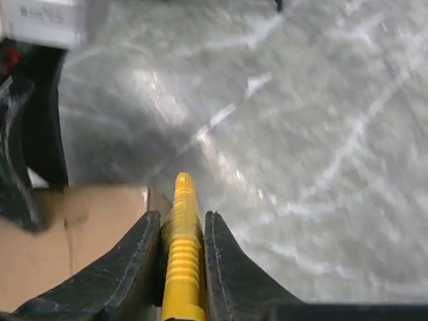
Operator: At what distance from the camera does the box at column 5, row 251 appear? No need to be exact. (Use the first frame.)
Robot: The camera is 12 inches from the box at column 5, row 251.
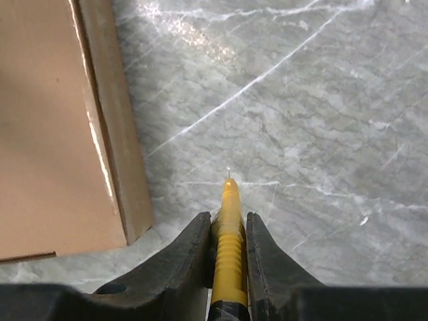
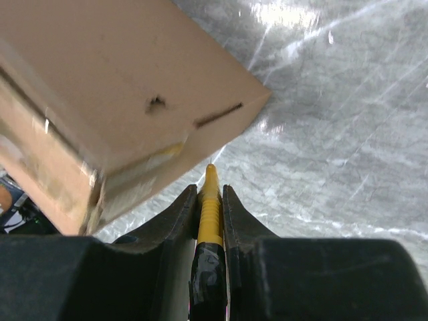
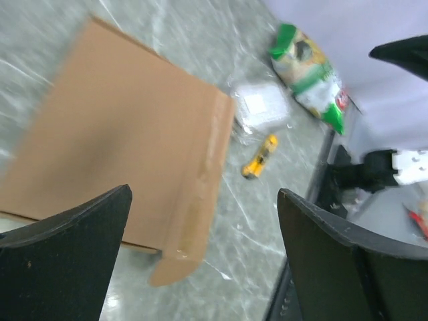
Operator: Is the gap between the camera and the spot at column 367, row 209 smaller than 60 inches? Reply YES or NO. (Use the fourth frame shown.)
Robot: YES
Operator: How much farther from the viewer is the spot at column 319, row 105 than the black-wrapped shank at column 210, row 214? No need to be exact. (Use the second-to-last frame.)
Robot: I'd say 4 inches.
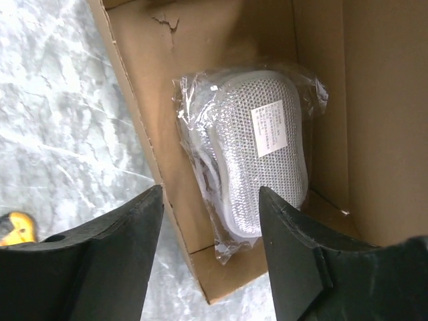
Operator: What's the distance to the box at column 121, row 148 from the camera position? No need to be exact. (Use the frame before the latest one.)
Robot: About 12 inches.
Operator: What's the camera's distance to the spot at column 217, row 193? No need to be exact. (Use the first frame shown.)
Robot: Depth: 14 inches.
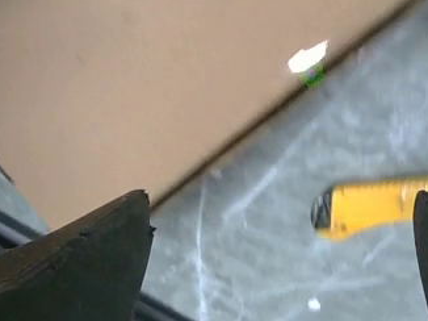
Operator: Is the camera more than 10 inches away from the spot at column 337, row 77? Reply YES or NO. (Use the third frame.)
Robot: NO
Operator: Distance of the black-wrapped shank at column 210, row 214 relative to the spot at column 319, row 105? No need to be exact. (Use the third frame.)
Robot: They're about 6 inches apart.
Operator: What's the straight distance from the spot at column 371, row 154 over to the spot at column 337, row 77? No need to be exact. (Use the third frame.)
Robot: The distance is about 3 inches.
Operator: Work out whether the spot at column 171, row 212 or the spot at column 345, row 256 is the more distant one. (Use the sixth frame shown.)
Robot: the spot at column 171, row 212
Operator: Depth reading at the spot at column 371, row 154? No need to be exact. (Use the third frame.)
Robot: Its depth is about 8 inches.
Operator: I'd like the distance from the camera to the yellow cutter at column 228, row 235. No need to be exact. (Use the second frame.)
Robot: Close to 5 inches.
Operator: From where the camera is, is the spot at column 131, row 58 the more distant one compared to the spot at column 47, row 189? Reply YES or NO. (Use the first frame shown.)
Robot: YES
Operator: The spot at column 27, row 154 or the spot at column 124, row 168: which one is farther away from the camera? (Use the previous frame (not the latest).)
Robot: I'd go with the spot at column 124, row 168.
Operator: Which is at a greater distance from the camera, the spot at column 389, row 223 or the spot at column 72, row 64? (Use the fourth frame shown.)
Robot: The farther one is the spot at column 389, row 223.
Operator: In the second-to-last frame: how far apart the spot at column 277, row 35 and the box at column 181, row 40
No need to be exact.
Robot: My estimate is 4 inches.
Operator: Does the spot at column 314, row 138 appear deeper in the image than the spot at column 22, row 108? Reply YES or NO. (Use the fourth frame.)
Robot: YES
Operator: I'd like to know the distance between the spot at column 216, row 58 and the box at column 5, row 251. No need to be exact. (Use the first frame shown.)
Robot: About 9 inches, straight-line.
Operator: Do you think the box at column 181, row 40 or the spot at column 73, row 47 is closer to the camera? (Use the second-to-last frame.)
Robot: Closer: the spot at column 73, row 47
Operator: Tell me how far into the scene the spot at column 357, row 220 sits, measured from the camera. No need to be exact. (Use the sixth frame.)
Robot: About 11 inches from the camera.
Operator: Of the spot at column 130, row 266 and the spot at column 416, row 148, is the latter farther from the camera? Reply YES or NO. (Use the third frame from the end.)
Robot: YES
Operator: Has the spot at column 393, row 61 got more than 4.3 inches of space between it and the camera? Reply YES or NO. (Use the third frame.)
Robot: YES
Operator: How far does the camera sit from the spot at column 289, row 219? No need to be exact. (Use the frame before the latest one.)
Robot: Somewhere near 4 inches.
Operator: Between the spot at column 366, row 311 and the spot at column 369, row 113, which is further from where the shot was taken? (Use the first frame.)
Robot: I'd go with the spot at column 369, row 113.
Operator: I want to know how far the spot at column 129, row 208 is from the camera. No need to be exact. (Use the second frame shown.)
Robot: That's 11 inches.
